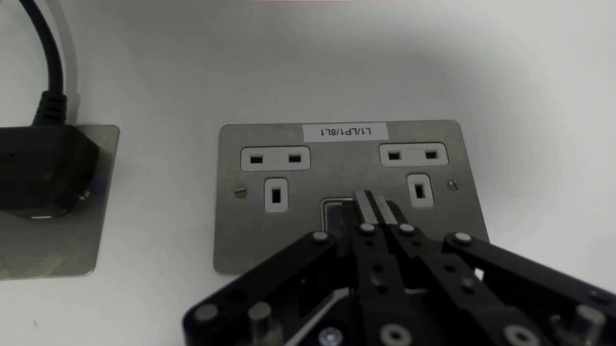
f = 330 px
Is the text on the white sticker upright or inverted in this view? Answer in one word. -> Inverted
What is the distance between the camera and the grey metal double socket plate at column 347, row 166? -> 8 inches
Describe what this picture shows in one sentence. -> A black robotic gripper reaches over a metal double socket plate on a pale surface, with a black plug in another metal plate to the left.
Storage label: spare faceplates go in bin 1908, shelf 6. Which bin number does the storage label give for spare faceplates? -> The label says spare faceplates go in bin 1908.
